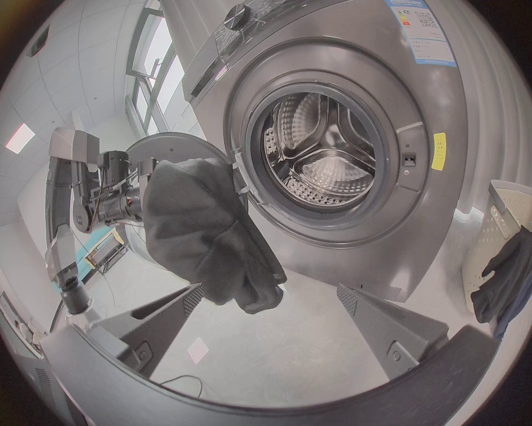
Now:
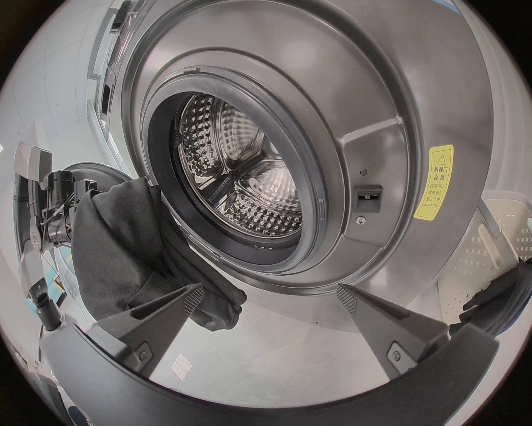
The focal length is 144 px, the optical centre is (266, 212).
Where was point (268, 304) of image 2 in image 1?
[318, 272]
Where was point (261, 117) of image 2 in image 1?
[362, 115]
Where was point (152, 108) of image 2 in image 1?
[274, 96]
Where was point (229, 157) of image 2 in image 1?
[286, 147]
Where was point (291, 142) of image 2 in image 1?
[375, 129]
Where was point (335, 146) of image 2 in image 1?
[393, 131]
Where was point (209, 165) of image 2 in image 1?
[270, 152]
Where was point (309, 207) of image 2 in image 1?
[380, 164]
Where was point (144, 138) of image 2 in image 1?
[252, 116]
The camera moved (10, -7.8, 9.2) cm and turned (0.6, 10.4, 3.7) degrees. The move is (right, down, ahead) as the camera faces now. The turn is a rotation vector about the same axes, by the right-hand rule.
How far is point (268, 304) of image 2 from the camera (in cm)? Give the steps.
Same point in image 1: (318, 272)
Lens distortion: too large to triangulate
Depth by eye ≈ 39.8 cm
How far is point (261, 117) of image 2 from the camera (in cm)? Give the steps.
Same point in image 1: (362, 115)
Lens distortion: too large to triangulate
Depth by eye ≈ 8.7 cm
